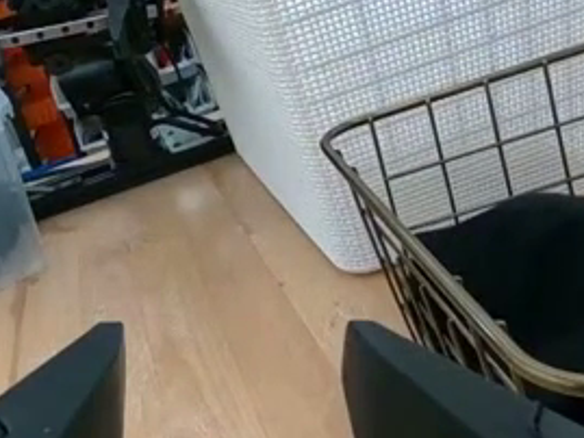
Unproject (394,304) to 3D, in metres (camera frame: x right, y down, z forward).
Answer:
(0.056, 0.049, 0.419)

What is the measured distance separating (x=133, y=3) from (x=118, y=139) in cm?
18.0

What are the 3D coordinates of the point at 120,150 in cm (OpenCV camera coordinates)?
(-18.3, -7.3, 72.4)

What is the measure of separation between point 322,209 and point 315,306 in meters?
0.060

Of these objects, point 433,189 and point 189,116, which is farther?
point 189,116

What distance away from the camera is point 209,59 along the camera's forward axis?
0.611m

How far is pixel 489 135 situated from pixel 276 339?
17.0 cm

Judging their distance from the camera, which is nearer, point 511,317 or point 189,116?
point 511,317

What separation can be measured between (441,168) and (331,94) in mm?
83

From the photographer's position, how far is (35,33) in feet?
1.827

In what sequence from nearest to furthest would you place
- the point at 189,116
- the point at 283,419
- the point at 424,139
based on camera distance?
the point at 283,419 → the point at 424,139 → the point at 189,116

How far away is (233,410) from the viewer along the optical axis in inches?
14.27

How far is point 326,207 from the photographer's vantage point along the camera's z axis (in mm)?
439

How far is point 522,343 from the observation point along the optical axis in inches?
10.76

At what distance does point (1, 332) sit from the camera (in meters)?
0.500

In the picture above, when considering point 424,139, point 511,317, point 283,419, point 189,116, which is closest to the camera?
point 511,317

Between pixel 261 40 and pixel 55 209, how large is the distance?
0.407m

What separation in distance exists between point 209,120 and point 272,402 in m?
0.452

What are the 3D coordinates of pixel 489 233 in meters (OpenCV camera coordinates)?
(0.080, 0.006, 0.311)

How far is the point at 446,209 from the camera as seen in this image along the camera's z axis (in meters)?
0.444

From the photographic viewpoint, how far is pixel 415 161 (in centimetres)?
42.7

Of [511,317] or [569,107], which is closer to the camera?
[511,317]

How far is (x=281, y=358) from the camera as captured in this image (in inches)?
15.50
